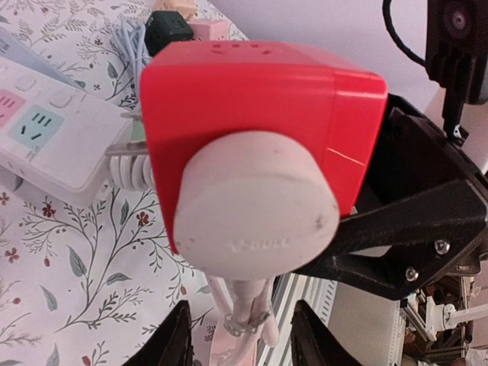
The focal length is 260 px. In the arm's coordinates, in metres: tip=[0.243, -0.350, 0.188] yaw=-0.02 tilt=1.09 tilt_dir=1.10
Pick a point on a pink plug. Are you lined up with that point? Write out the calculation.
Pink plug: pixel (206, 30)
Where the gripper would land if lowered straight down: (242, 314)
Offset right in the image ~ 0.019 m (measured parallel to the ground, though from here the point appears left of the landing spot)
Offset up in the image ~ 0.381 m
Image right, in the arm's axes = (cos(yaw), sin(yaw)) = (cos(-0.02), sin(-0.02)) = (1.000, -0.020)
Image up, in the arm's axes = (-sin(yaw), cos(yaw)) = (0.020, 1.000)
Move = offset right * image right + offset up * image up = 0.019 * (1.000, -0.020) + 0.381 * (0.020, 1.000) = (0.027, 0.381) m
Target = tip + move = (0.243, -0.350) + (0.027, 0.381) = (0.270, 0.031) m
Distance to move = sqrt(0.027**2 + 0.381**2) = 0.382 m
Lined up (within 0.02 m)? 0.382 >= 0.02, so no
